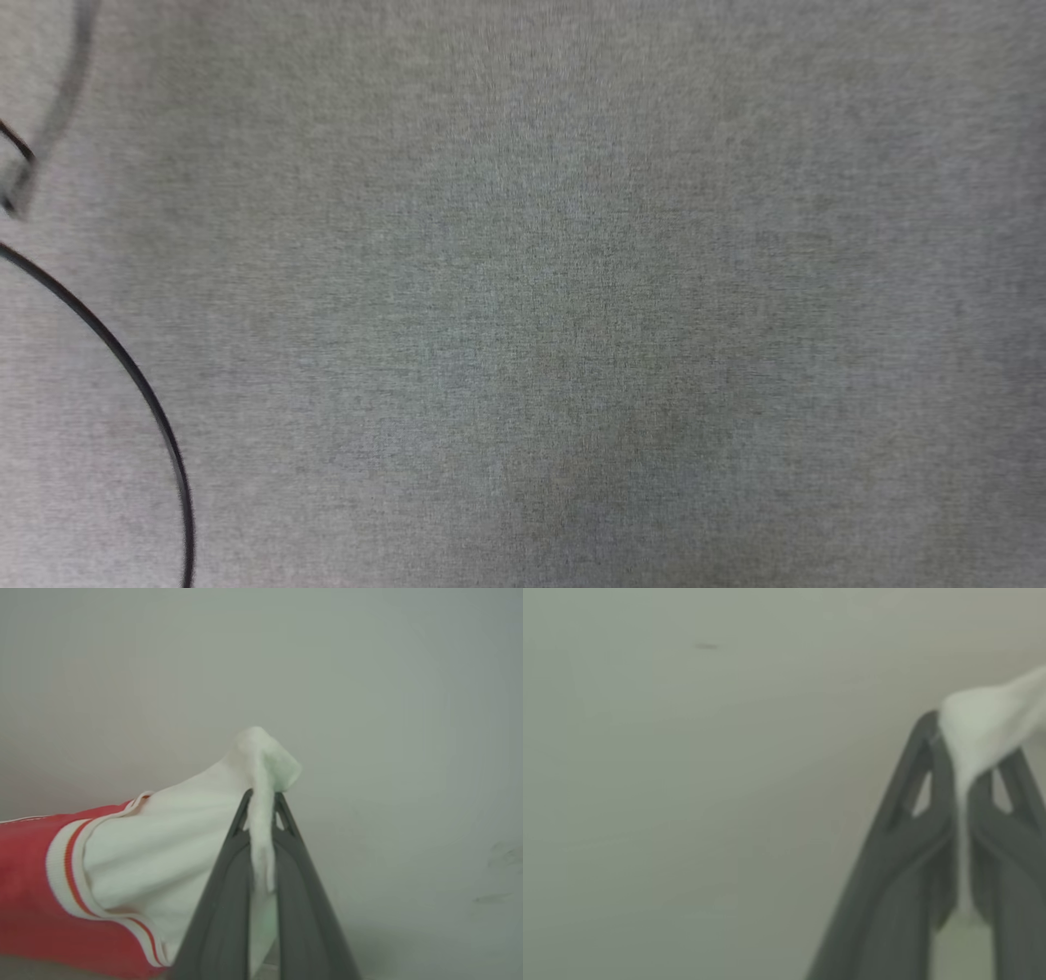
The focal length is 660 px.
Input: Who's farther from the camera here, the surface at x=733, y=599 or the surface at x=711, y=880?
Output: the surface at x=711, y=880
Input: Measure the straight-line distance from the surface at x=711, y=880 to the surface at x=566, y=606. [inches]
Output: 5.2 in
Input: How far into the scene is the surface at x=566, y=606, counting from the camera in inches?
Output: 10.7 in
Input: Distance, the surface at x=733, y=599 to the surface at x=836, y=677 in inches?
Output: 2.0 in
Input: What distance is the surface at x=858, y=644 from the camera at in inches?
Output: 10.7 in
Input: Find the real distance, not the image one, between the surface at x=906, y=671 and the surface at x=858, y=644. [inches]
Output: 0.9 in
